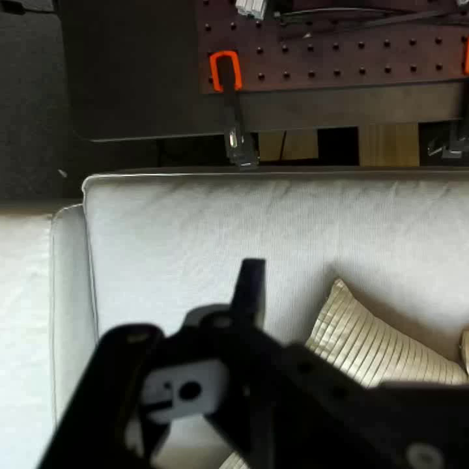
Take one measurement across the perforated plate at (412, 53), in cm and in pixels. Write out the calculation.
True span ~ 43.2 cm
Opposite edges: (198, 46), (464, 46)
Span in pixels = 464 - 198 = 266 px
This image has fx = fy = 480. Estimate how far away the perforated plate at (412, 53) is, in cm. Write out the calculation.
Depth = focal length * true span / span in pixels = 480 * 43.2 / 266 = 78.0 cm
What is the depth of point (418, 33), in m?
0.77
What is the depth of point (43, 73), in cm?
165.0
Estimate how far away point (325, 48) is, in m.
0.78
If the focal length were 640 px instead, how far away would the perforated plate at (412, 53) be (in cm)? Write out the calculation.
Depth = focal length * true span / span in pixels = 640 * 43.2 / 266 = 103.9 cm
